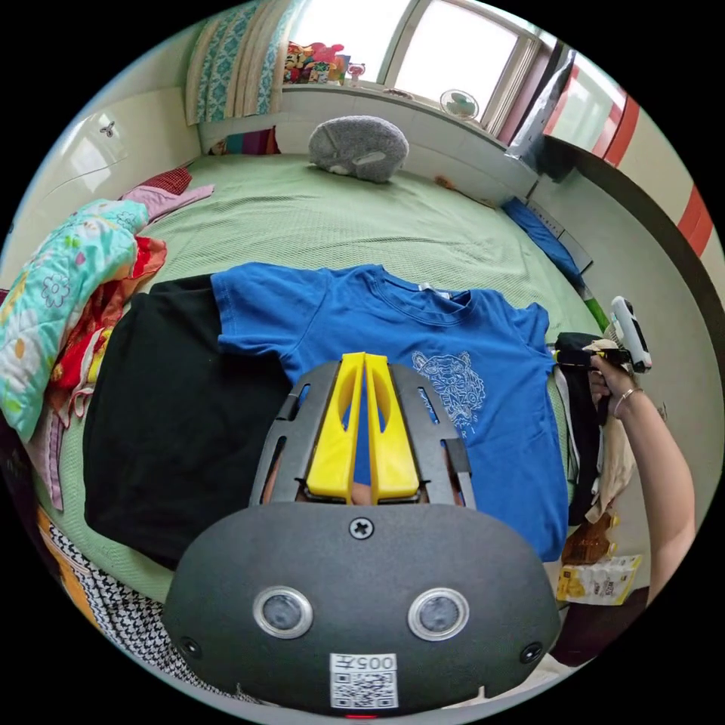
Question: Work out how far pixel (409, 246) is from the camera's viewpoint.
Answer: ~56.3 cm

Question: Work out how far the green bed at (316, 226) is from the camera's viewpoint.
Answer: ~51.5 cm

Question: Which is closest to the camera between pixel (544, 299) and pixel (330, 247)?
Answer: pixel (330, 247)

